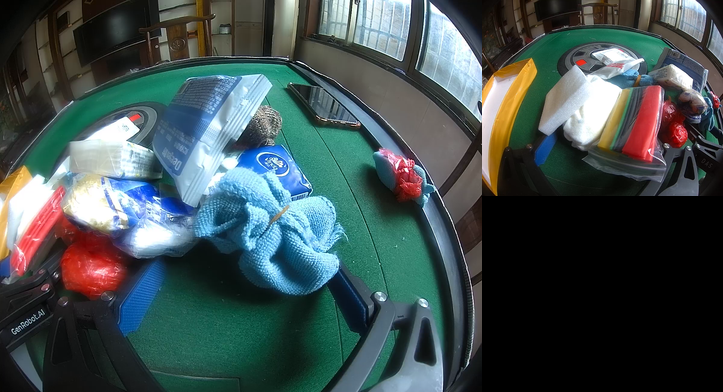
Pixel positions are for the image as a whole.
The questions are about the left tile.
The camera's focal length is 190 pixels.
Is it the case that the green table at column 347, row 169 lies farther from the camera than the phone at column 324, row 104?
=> Nope
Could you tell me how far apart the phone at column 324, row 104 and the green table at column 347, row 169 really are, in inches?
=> Estimated: 5.6 inches.
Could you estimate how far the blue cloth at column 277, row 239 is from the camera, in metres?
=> 0.072 metres or so.
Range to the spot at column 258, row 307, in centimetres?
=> Its depth is about 9.2 centimetres.
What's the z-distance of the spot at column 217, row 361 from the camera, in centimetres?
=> Approximately 7.2 centimetres.
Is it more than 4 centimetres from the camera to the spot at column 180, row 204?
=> Yep
